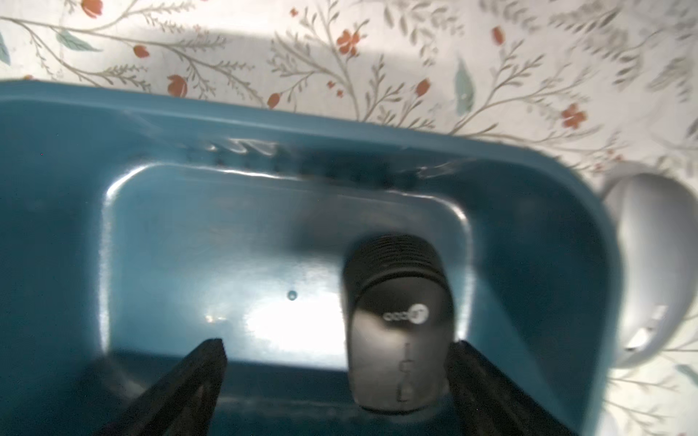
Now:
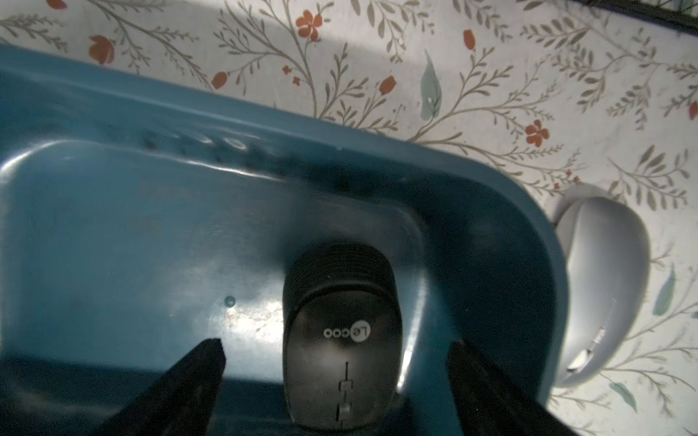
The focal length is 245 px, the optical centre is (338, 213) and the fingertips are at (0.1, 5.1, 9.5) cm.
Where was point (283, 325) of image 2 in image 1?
[343, 314]
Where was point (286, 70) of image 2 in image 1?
[330, 85]
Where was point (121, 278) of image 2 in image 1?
[199, 280]
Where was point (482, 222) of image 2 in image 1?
[525, 202]
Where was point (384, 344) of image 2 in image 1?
[442, 324]
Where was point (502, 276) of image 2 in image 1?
[551, 252]
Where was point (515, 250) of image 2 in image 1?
[561, 224]
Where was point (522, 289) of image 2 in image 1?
[573, 261]
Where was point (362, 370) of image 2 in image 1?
[421, 350]
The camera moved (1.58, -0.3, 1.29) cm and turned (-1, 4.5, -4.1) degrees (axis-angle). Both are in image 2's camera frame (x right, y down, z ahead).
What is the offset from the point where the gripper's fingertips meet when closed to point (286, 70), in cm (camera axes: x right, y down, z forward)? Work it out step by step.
Same point in image 1: (330, 85)
Lens distortion: small
Without the rotation = (330, 85) rotated by (1, -4.5, 4.1) degrees = (320, 78)
Parallax in x = 320 - 286 = 34 px
Pixels from centre = 320 - 338 = -18 px
Depth = (focal length * move right - pixels from centre * move ahead) / parallax = (245 * 1.58 - (-18) * 1.29) / 34 = (387.1 - (-23.22)) / 34 = 410.32 / 34 = 12.1 cm
Right of the camera ~ -2.6 cm
Down from the camera ~ -6.6 cm
From the fingertips = (right, down, depth) - fingertips = (-2.6, -6.6, 12.1) - (0.1, 5.1, 9.5) = (-2.7, -11.7, 2.6) cm
Would the fingertips close on that exact spot? no
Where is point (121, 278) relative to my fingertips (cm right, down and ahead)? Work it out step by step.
Same point in image 1: (199, 280)
Lens distortion: small
Without the rotation = (199, 280) rotated by (1, -4.5, 4.1) degrees = (168, 267)
Parallax in x = 168 - 121 = 47 px
Pixels from centre = 168 - 338 = -170 px
Depth = (focal length * move right - pixels from centre * move ahead) / parallax = (245 * 1.58 - (-170) * 1.29) / 47 = (387.1 - (-219.3)) / 47 = 606.4 / 47 = 12.9 cm
Right of the camera ~ -11.4 cm
Down from the camera ~ 3.2 cm
From the fingertips = (right, down, depth) - fingertips = (-11.4, 3.2, 12.9) - (0.1, 5.1, 9.5) = (-11.5, -1.9, 3.4) cm
Would the fingertips close on that exact spot? no
